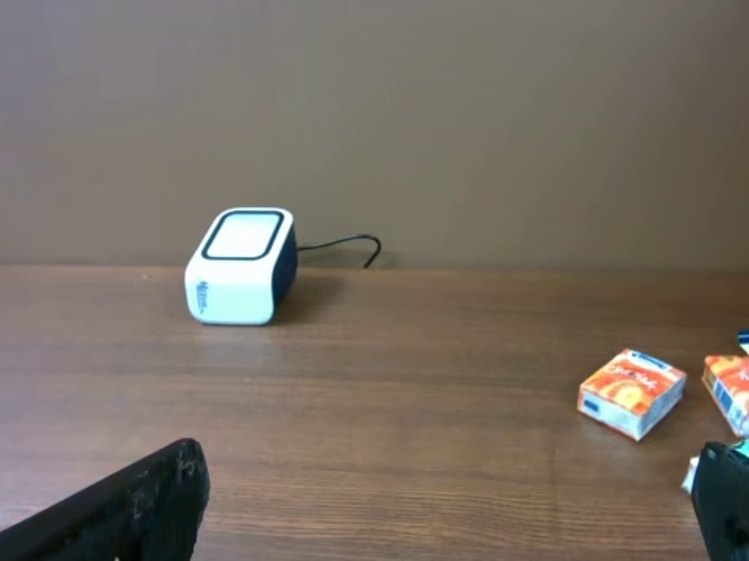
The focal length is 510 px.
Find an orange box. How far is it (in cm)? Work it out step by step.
Pixel: (631, 391)
Edges: (595, 374), (668, 410)
Apparent size = √((668 - 595)² + (410 - 374)²) = 81 px
True size ≈ 5.8 cm
Depth = focal length · true size / apparent size = 510 · 5.8 / 81 = 36.5 cm
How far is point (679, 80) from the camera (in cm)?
54.3
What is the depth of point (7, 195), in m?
0.633
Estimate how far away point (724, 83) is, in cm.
54.3
